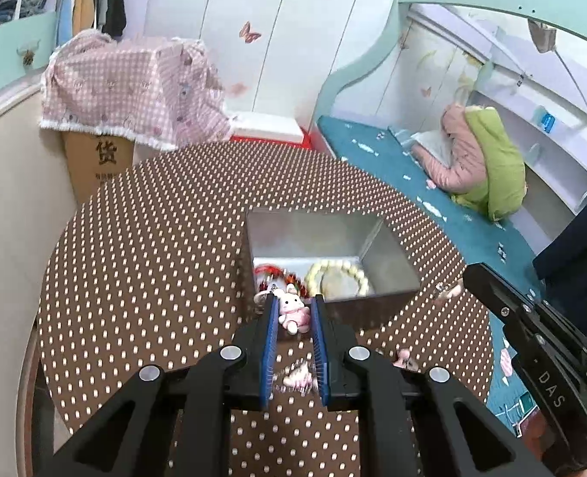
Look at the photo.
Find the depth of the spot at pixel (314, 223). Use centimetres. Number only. 25.2
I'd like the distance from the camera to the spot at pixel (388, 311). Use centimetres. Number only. 22.0
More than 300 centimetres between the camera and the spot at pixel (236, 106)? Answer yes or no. No
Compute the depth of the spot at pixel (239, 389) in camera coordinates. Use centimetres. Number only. 6.2
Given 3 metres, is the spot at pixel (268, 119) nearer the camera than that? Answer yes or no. Yes
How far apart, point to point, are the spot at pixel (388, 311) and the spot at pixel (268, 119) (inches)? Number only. 57.6
